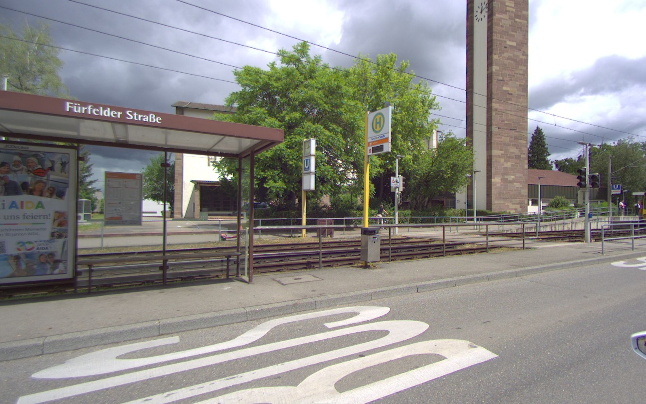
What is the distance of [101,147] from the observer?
205 inches

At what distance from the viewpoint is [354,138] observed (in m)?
19.3

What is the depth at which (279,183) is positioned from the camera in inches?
652

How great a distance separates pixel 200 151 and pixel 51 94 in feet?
8.43

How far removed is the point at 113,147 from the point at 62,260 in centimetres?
181

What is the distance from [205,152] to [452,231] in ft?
53.3

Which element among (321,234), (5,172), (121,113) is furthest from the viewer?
(321,234)

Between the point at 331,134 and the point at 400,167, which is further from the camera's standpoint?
the point at 400,167

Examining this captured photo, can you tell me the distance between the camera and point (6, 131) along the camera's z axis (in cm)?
465

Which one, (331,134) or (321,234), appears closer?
(321,234)

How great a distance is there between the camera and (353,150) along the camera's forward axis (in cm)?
1932

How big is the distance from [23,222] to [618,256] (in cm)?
1404

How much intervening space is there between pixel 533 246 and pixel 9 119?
522 inches

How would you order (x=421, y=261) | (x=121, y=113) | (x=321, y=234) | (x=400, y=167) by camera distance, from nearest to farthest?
(x=121, y=113)
(x=421, y=261)
(x=321, y=234)
(x=400, y=167)

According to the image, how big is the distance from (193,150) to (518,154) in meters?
40.2

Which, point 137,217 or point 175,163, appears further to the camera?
point 175,163

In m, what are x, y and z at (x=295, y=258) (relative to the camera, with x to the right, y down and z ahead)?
(-0.78, 1.36, 8.61)

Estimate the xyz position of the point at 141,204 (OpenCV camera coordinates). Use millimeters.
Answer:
(-3092, -2, 5563)

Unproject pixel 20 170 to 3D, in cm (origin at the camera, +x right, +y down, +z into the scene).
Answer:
(-431, -46, 469)

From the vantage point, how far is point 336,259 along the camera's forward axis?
9.14 meters

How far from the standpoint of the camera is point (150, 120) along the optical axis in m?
4.07

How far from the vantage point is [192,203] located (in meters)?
40.1

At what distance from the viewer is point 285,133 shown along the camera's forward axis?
58.3 feet
